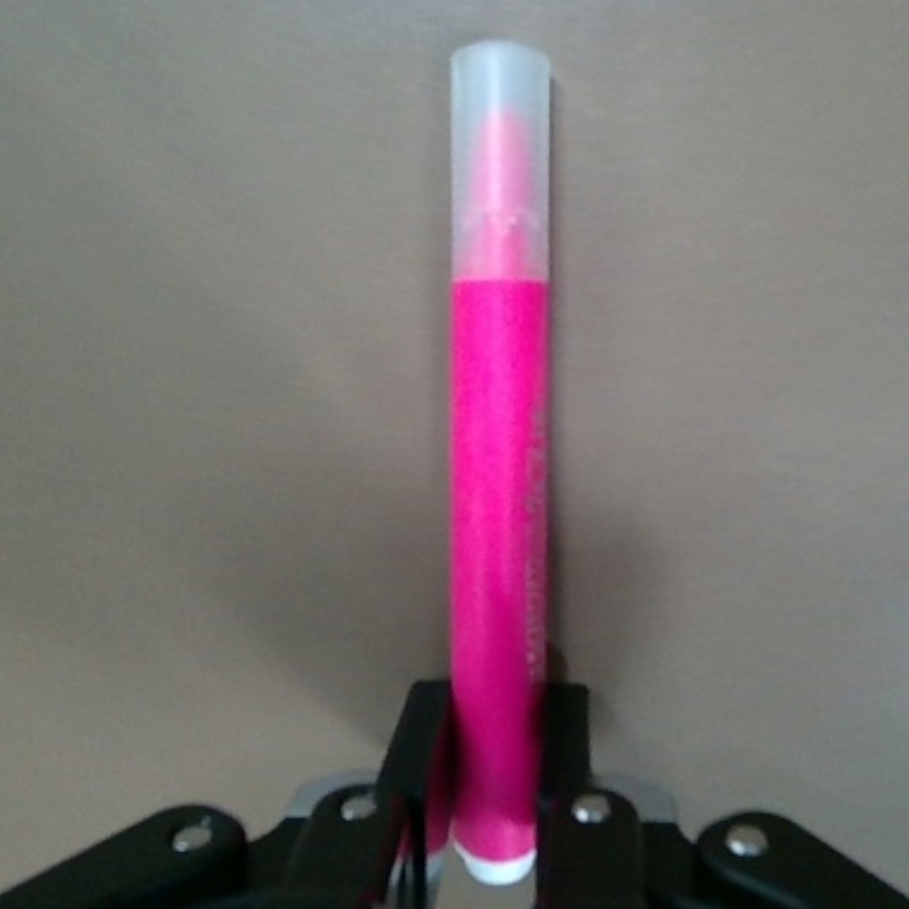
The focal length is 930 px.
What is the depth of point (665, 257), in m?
0.149
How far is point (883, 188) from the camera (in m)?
0.147
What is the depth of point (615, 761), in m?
0.158
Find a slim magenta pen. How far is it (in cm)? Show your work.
Position in the image: (500, 452)
Endpoints: (496, 883), (502, 42)
Size in pixels = √((502 - 496)² + (883 - 42)²) = 841 px
Real size ≈ 12.9 cm
Distance = focal length × real size / size in pixels = 930 × 12.9 / 841 = 14.3 cm
